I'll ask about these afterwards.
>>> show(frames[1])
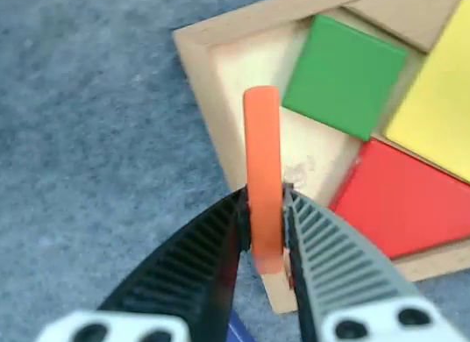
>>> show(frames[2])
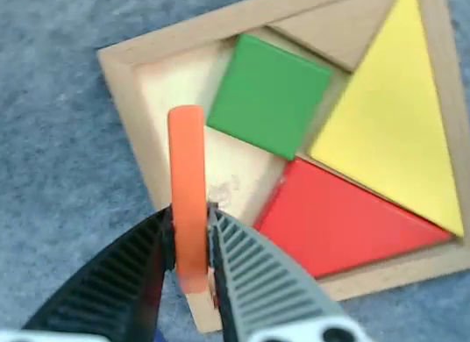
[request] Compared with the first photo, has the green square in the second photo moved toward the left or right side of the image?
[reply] left
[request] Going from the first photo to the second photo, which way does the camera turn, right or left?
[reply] right
